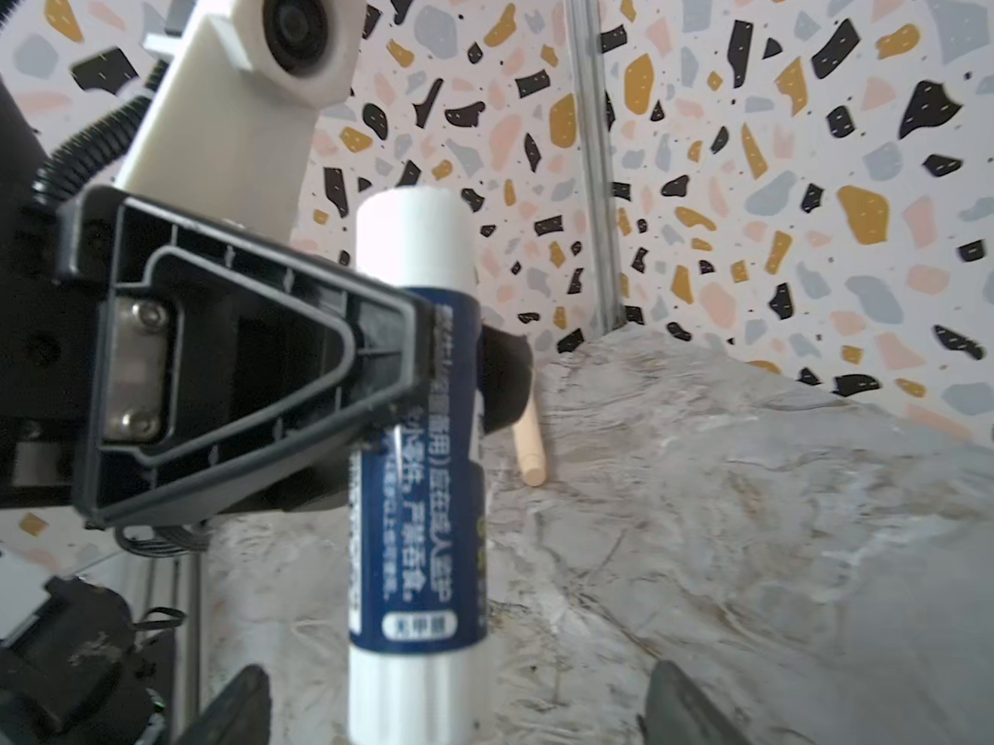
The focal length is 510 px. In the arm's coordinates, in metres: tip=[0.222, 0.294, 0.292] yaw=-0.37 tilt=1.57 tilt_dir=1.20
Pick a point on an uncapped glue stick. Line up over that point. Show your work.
Uncapped glue stick: at (415, 500)
Spot straight below the gripper: (452, 689)
Offset right in the picture ~ 0.003 m
Offset up in the picture ~ 0.006 m
Picture right, in the arm's axes = (cos(yaw), sin(yaw)) = (cos(-0.37), sin(-0.37)) = (0.932, -0.362)
Picture up, in the arm's axes = (-sin(yaw), cos(yaw)) = (0.362, 0.932)
Move = offset right * picture right + offset up * picture up = 0.003 * (0.932, -0.362) + 0.006 * (0.362, 0.932) = (0.005, 0.005) m
Target = tip + move = (0.222, 0.294) + (0.005, 0.005) = (0.227, 0.299) m
Length of the move = sqrt(0.005**2 + 0.005**2) = 0.007 m
Already lined up (within 0.02 m)? 0.007 < 0.02, so yes
